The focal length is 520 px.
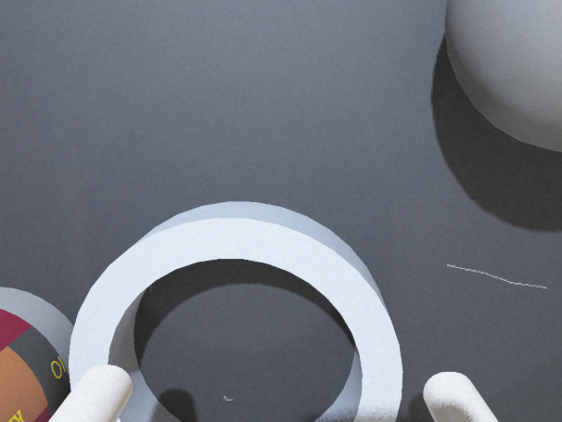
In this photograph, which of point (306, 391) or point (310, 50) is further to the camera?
point (306, 391)

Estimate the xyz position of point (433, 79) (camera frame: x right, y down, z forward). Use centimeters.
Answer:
(4.6, -4.0, 15.6)

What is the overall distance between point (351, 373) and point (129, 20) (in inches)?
5.24

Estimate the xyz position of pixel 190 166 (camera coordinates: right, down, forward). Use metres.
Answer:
(-0.029, -0.014, 0.165)

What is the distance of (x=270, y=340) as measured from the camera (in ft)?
0.58

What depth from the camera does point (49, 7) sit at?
0.16 meters

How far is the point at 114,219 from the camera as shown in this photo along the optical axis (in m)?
0.17

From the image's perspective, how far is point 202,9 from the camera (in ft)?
0.51

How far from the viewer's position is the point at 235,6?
154 mm

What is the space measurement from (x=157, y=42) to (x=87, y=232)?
0.214 feet

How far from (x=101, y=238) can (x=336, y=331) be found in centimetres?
8.4

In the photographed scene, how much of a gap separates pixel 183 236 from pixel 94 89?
0.187ft

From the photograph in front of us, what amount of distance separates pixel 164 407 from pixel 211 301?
0.04 m

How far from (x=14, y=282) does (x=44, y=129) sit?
0.176 ft

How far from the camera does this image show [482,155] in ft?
0.52

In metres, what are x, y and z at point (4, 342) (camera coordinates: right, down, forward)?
(-0.080, 0.038, 0.149)

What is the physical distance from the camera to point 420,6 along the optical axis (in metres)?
0.15

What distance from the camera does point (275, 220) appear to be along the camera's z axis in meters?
0.15

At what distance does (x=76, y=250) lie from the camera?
0.17 m
